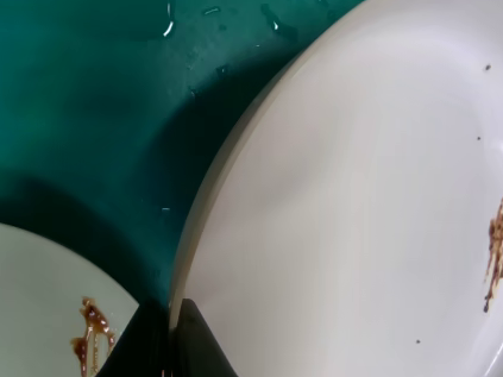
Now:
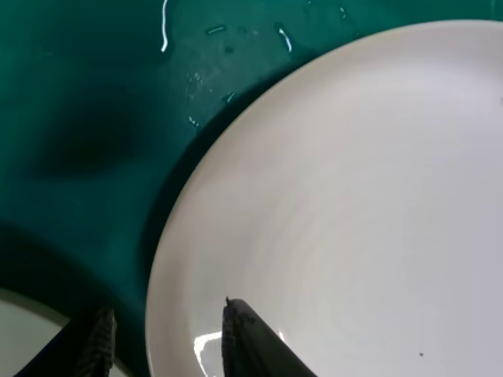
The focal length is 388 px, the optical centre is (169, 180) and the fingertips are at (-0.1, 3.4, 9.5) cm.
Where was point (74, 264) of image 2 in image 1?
[87, 210]
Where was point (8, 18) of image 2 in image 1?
[39, 0]
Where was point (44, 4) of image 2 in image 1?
out of view
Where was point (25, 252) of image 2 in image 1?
[47, 201]
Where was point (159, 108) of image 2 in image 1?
[164, 77]
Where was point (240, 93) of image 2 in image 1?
[233, 64]
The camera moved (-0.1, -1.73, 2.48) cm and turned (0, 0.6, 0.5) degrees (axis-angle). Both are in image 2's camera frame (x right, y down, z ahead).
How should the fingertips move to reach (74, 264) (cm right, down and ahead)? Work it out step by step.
Same point in image 1: (87, 210)
Lens distortion: small
Without the rotation = (87, 210) rotated by (0, -0.6, -0.5) degrees = (83, 211)
Disparity in y = 211 - 264 = -53 px
Pixels from centre = 211 - 180 = 31 px
Depth = (focal length × move down - pixels from centre × move ahead) / disparity = (388 × (-1.73) - 31 × 2.48) / (-53) = (-671.24 - 76.88) / (-53) = -748.12 / (-53) = 14.1 cm
Right of the camera = (x - centre x) × depth / focal length = (74 - 169) × 14.1 / 388 = -3.5 cm
Down from the camera = (y - centre y) × depth / focal length = (264 - 180) × 14.1 / 388 = 3.1 cm
From the fingertips = (right, down, depth) - fingertips = (-3.5, 3.1, 14.1) - (-0.1, 3.4, 9.5) = (-3.4, -0.3, 4.6) cm
Between the fingers? no
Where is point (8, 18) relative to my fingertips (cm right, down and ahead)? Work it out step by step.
Same point in image 1: (39, 0)
Lens distortion: small
Without the rotation = (39, 0) rotated by (0, -0.6, -0.5) degrees = (33, 1)
Disparity in x = 33 - 8 = 25 px
Pixels from centre = 33 - 169 = -136 px
Depth = (focal length × move right - pixels from centre × move ahead) / disparity = (388 × (-0.1) - (-136) × 2.48) / 25 = (-38.8 - (-337.28)) / 25 = 298.48 / 25 = 11.9 cm
Right of the camera = (x - centre x) × depth / focal length = (8 - 169) × 11.9 / 388 = -4.9 cm
Down from the camera = (y - centre y) × depth / focal length = (18 - 180) × 11.9 / 388 = -5.0 cm
From the fingertips = (right, down, depth) - fingertips = (-4.9, -5.0, 11.9) - (-0.1, 3.4, 9.5) = (-4.8, -8.4, 2.4) cm
Between the fingers? no
